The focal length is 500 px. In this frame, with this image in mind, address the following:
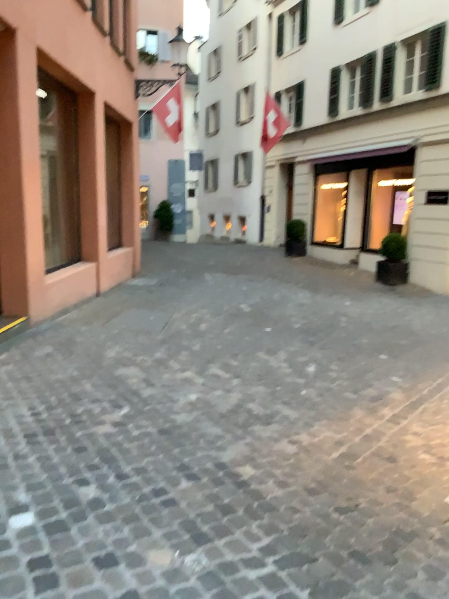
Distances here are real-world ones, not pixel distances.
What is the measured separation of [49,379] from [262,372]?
1.98 meters

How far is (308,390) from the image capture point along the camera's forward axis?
173 inches

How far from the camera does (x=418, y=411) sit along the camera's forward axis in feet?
13.4

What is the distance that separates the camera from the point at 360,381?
4859mm

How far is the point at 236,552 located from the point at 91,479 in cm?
83

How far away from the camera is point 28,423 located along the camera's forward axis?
3.02 metres

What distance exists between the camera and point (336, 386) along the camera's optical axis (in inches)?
182

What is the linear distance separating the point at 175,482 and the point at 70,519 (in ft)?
1.87

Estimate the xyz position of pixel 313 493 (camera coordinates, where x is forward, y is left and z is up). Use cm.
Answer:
(256, -46, -103)

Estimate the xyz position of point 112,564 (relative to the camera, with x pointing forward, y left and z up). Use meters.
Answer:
(1.82, 0.41, -0.99)

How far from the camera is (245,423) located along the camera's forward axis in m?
3.43

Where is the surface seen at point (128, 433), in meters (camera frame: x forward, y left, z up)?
(3.01, 0.57, -0.85)

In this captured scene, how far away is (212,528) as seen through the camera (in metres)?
2.12

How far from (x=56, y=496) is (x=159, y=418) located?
1101mm

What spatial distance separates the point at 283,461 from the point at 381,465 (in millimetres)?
615

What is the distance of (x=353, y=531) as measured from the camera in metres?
2.23

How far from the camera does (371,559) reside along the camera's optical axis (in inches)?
79.7
